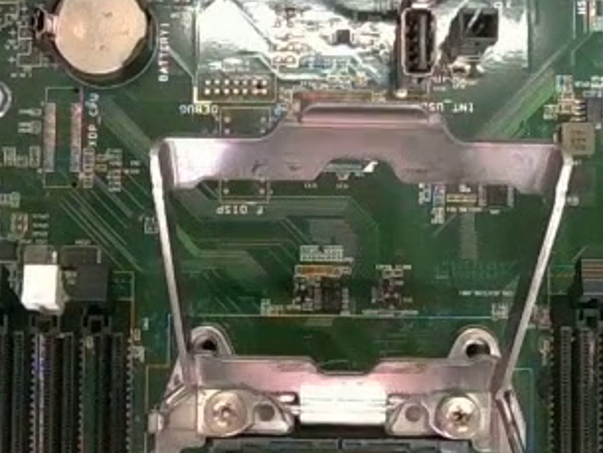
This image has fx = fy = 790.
Prompt: How far from the camera would you say the cpu cover located at (x=360, y=159) is?
A) 0.099 m
B) 0.163 m
Response: B

Prompt: What's the camera's distance to the surface at (x=281, y=299)?
A) 0.284 m
B) 0.163 m
C) 0.857 m
D) 0.493 m
Response: B

Prompt: Could you tell me how far apart the cpu cover located at (x=360, y=159) and the surface at (x=18, y=347) really are?
A) 0.138 m
B) 0.046 m
C) 0.080 m
D) 0.239 m
Response: C

Prompt: What's the depth to the surface at (x=176, y=279)?
A) 0.089 m
B) 0.159 m
Response: B

